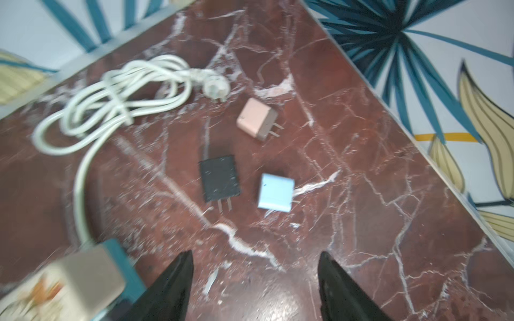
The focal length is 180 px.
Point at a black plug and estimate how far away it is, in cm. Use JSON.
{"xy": [220, 182], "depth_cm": 23.2}
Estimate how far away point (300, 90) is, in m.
0.29
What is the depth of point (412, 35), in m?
0.26
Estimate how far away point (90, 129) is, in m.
0.26
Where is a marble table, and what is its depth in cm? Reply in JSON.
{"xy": [362, 250], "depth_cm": 25.9}
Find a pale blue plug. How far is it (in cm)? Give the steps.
Location: (275, 193)
Endpoints: (259, 190), (293, 195)
Span in pixels = √((293 − 259)² + (195 − 190)²) = 34 px
True span ≈ 4.5 cm
Distance from the camera = focal length × true span ÷ span in pixels = 180 × 4.5 ÷ 34 = 23.8 cm
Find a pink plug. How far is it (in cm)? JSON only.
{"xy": [256, 119], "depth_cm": 24.8}
